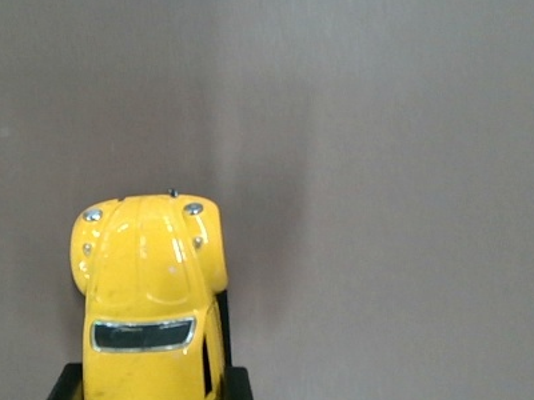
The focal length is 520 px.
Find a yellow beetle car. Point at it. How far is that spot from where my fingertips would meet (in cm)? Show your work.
Where the fingertips would meet: pixel (158, 395), depth ≈ 16.4 cm
Yellow beetle car: pixel (146, 252), depth ≈ 13.7 cm
Forward = object depth - fingertip depth = 13.7 - 16.4 = -2.7 cm
Right of the fingertips ≈ -0.2 cm
Down from the fingertips ≈ -4.8 cm
Total distance = √(forward² + right² + down²) = √((-2.7)² + (-0.2)² + (-4.8)²) = 5.5 cm
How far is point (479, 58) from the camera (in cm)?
16.7
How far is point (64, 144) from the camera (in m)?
0.172
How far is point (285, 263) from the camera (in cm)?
17.3
